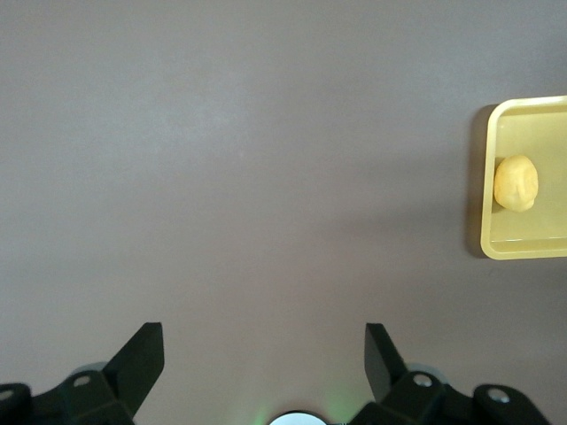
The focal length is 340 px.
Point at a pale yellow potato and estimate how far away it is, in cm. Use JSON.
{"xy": [516, 186], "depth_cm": 53.1}
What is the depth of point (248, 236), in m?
0.61
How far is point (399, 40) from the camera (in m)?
0.53
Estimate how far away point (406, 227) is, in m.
0.59
